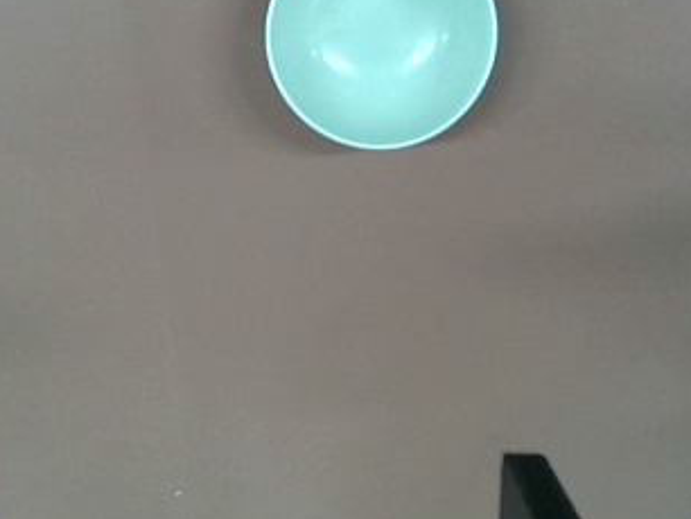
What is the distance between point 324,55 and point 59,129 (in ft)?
0.60

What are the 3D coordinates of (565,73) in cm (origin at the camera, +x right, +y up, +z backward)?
(14.4, 12.2, -56.6)

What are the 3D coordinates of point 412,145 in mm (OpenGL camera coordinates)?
(44, 76, -579)

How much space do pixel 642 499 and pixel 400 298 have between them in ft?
0.80

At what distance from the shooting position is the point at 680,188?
59.5 cm

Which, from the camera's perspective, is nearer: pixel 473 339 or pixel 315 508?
pixel 473 339

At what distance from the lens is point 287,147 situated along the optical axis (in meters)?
0.58

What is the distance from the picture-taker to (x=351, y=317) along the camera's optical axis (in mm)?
623

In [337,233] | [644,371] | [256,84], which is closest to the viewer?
[256,84]

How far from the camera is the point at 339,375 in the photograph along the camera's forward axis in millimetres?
639

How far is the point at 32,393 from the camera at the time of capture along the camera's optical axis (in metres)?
0.64

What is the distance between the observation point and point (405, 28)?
0.55m

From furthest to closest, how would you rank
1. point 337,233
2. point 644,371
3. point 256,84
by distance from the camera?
point 644,371, point 337,233, point 256,84

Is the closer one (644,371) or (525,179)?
(525,179)

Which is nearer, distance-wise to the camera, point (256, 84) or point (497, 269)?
point (256, 84)

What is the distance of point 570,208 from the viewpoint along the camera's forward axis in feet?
1.96

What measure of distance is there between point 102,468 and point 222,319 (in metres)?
0.15

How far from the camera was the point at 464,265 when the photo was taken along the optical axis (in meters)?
0.61

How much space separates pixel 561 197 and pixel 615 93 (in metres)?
0.08

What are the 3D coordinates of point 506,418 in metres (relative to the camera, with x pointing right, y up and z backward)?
(0.116, -0.113, -0.653)

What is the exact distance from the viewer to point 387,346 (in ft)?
2.07

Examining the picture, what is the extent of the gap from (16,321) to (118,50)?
0.685ft

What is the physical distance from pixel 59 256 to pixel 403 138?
0.25 meters
